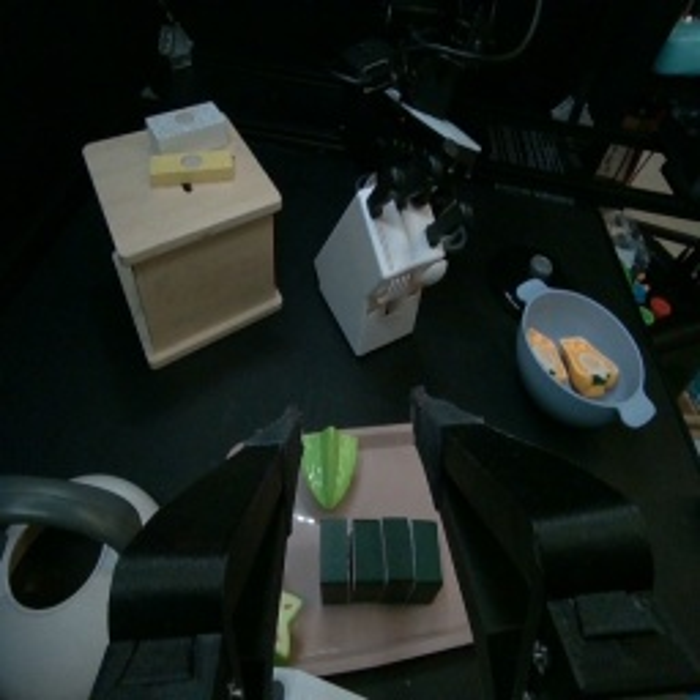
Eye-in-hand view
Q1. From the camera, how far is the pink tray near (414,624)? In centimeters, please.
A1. 35.3 centimeters

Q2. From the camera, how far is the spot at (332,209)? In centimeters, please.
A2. 65.5 centimeters

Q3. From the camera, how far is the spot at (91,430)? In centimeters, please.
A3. 42.5 centimeters

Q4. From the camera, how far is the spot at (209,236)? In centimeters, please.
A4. 42.2 centimeters

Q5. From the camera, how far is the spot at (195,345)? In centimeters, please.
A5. 48.4 centimeters

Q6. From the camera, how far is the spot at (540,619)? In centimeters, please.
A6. 6.1 centimeters

